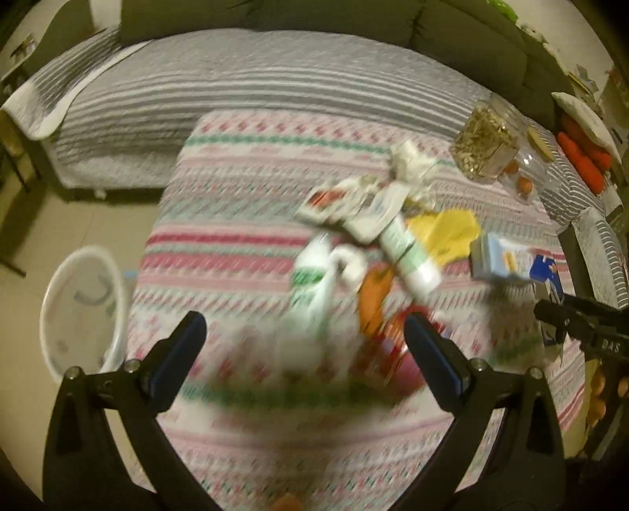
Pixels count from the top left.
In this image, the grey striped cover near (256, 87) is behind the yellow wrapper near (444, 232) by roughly 0.088m.
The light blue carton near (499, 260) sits 0.210m from the camera.
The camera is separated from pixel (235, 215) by 0.244m.
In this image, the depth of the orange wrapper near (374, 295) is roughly 0.204m.
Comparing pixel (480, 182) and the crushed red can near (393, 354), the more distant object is pixel (480, 182).
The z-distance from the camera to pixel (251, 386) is 0.169m.
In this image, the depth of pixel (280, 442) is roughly 0.147m.
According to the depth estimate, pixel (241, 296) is 0.205m from the camera.
